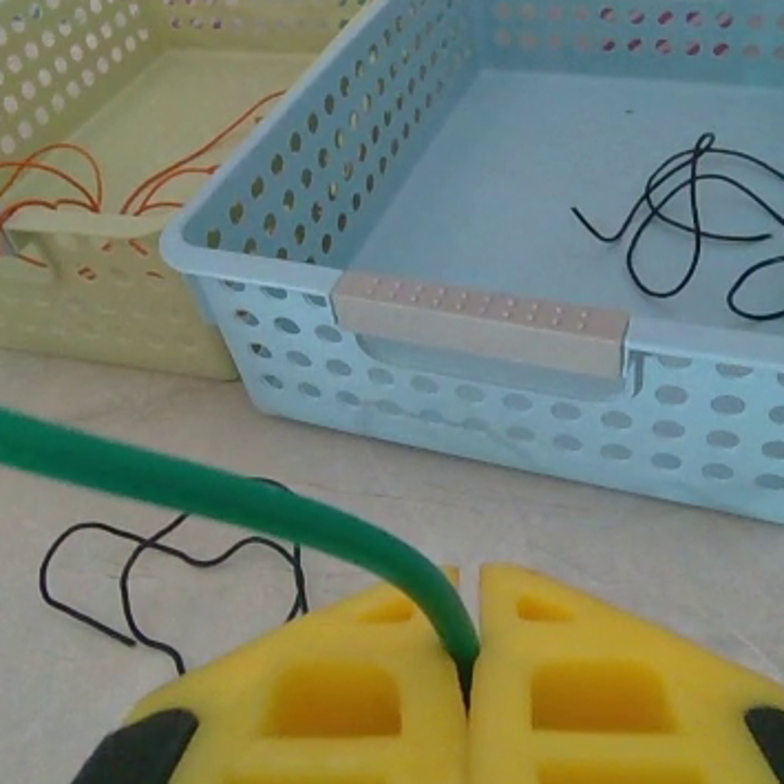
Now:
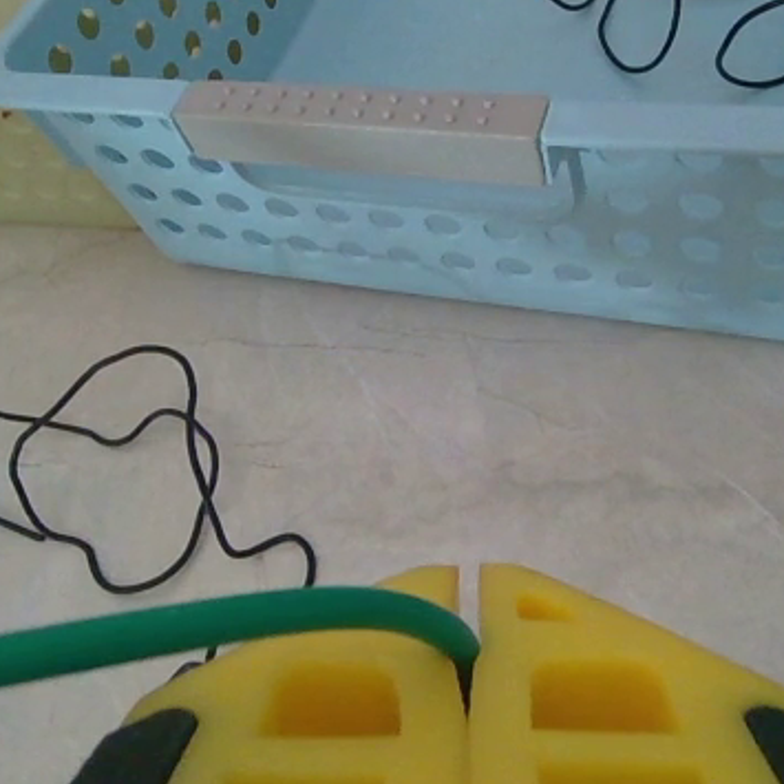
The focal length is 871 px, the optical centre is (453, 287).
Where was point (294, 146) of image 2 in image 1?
[425, 329]
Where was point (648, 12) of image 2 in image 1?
[668, 250]
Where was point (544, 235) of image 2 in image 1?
[600, 418]
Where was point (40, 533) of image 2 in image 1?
[134, 639]
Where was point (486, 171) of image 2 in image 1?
[576, 363]
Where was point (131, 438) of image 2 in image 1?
[219, 561]
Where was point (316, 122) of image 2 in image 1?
[449, 313]
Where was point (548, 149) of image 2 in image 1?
[629, 351]
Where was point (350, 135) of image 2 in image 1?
[474, 325]
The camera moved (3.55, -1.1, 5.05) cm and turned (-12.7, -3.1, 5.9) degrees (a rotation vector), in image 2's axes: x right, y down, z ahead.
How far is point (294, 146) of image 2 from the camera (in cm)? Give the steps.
Same point in image 1: (425, 329)
Lens distortion: small
With the camera's turn undone = (425, 329) rotated by (12.7, 3.1, -5.9) degrees = (467, 135)
Shift in x = 467 - 294 = 173 px
Pixels from centre = 467 - 453 = 14 px
Depth = (focal length × move right - pixels from centre × move ahead) / shift = (871 × 3.55 - 14 × 5.05) / 173 = (3092.05 - 70.7) / 173 = 3021.35 / 173 = 17.5 cm
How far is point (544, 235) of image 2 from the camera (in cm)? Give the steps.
Same point in image 1: (600, 418)
Lens distortion: small
With the camera's turn undone = (600, 418) rotated by (12.7, 3.1, -5.9) degrees = (651, 206)
Shift in x = 651 - 544 = 107 px
Pixels from centre = 651 - 453 = 198 px
Depth = (focal length × move right - pixels from centre × move ahead) / shift = (871 × 3.55 - 198 × 5.05) / 107 = (3092.05 - 999.9) / 107 = 2092.15 / 107 = 19.6 cm
